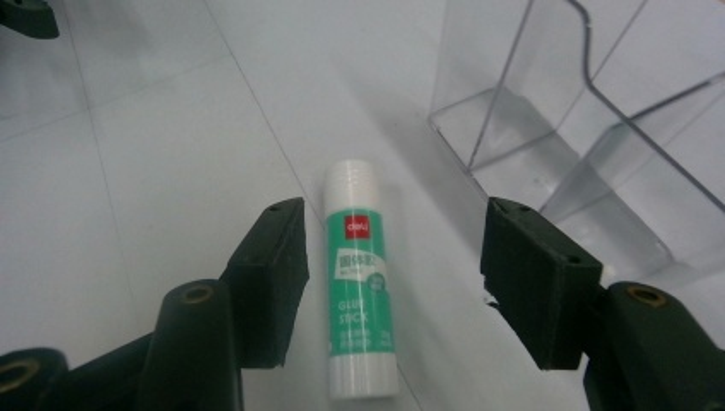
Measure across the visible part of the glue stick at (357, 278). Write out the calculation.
True size ≈ 2.2 cm
Edges: (329, 281), (387, 276)
Apparent size = √((387 - 329)² + (281 - 276)²) = 58 px
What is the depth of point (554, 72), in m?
0.109
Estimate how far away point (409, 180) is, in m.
0.187
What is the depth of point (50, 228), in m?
0.186
